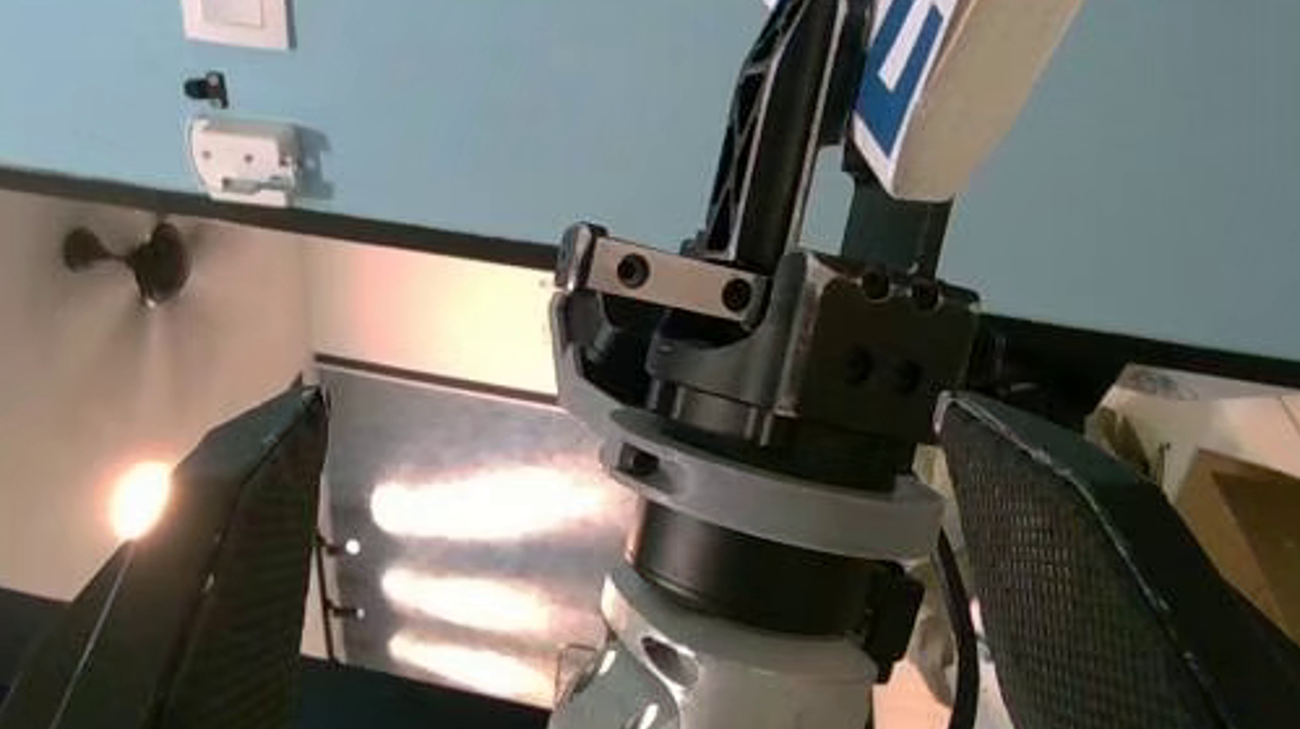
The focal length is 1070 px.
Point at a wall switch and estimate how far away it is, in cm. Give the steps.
Pixel: (248, 160)
Opposite edges: (191, 157), (300, 166)
Apparent span = sqrt((300 - 191)**2 + (166 - 157)**2) = 109 px
True span ~ 8.7 cm
Depth = focal length * true span / apparent span = 1070 * 8.7 / 109 = 85.4 cm
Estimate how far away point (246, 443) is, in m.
0.090
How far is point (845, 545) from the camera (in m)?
0.168
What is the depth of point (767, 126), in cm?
18.5
